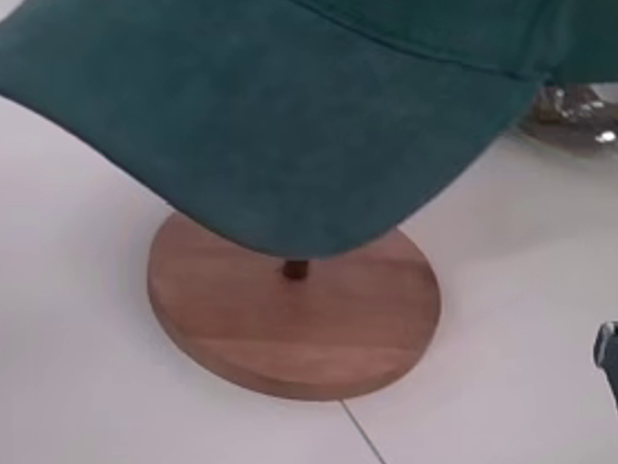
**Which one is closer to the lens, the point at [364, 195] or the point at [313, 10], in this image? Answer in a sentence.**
The point at [364, 195] and the point at [313, 10] differ in depth, and the closer of them is the point at [364, 195].

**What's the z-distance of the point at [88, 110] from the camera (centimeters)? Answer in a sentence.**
The distance between the camera and the point at [88, 110] comes out to 29.9 centimetres.

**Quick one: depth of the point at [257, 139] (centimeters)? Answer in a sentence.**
In this image, the depth of the point at [257, 139] is roughly 30.5 centimetres.

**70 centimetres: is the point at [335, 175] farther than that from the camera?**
no

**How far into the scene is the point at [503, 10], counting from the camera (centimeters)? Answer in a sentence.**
The point at [503, 10] has a depth from the camera of 33.5 centimetres.

